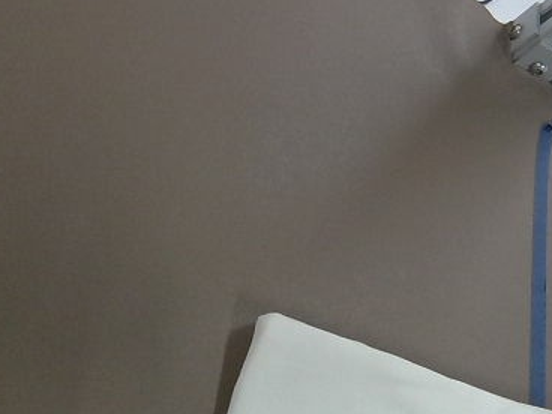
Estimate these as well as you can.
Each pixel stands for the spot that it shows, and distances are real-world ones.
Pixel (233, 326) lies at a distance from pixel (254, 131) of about 0.088 m.
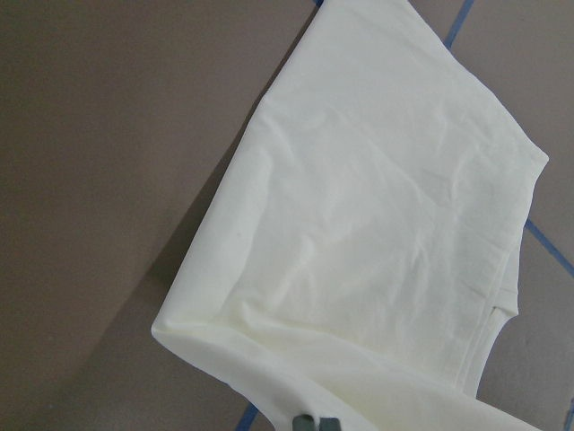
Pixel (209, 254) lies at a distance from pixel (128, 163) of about 0.080 m.
